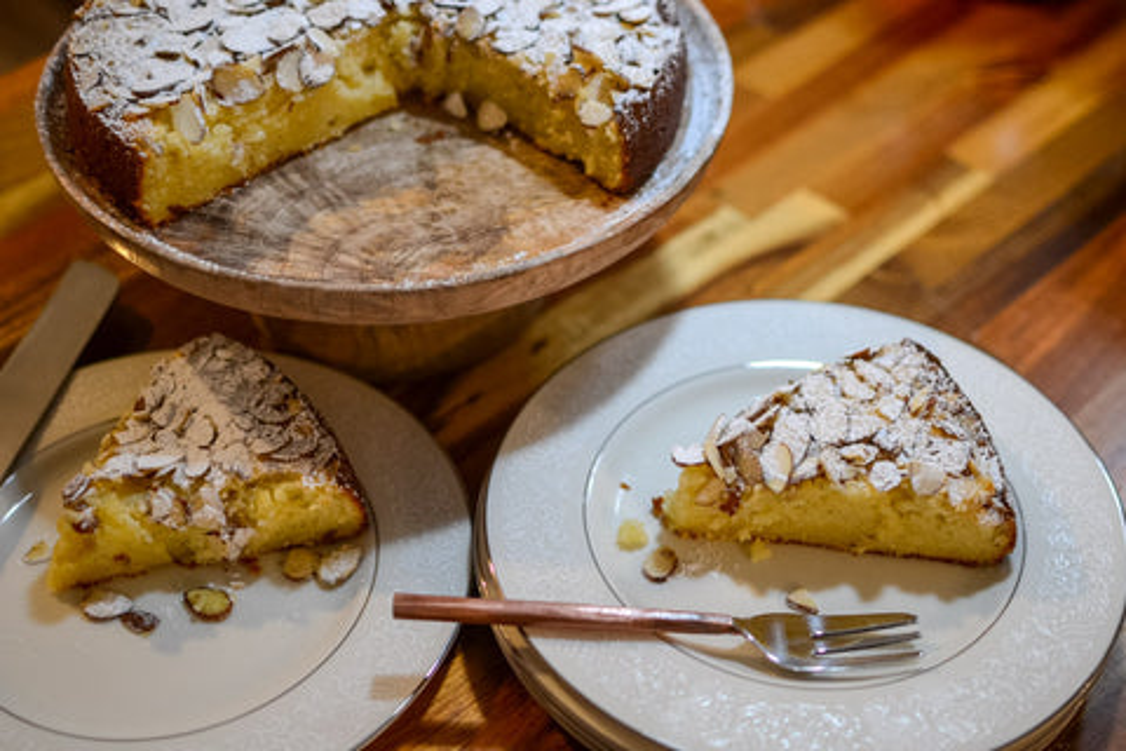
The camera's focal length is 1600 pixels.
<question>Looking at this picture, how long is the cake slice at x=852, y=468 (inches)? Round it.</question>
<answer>4 inches</answer>
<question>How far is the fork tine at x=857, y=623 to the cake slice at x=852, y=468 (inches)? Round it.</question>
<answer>2 inches</answer>
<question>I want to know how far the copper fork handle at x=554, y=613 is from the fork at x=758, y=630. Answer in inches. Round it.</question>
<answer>2 inches</answer>
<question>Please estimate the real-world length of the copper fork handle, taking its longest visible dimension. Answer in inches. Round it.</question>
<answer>4 inches</answer>
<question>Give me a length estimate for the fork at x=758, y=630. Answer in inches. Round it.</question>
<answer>6 inches</answer>
